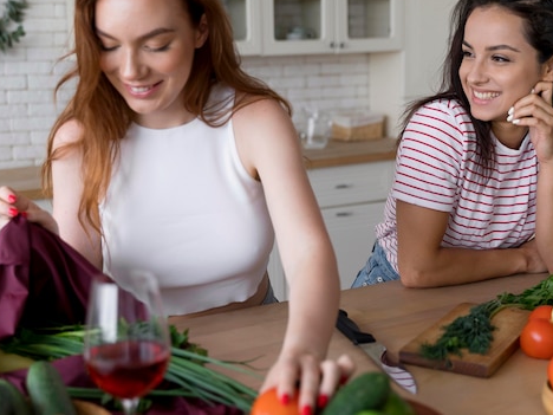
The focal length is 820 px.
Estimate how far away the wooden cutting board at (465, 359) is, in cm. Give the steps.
Opposite edges: (399, 360), (529, 311)
Real size ≈ 25.0 cm
Size in the image = sqrt((529 - 399)^2 + (360 - 311)^2) = 139 px
Distance from the camera = focal length * real size / size in the image = 820 * 25.0 / 139 = 147.5 cm
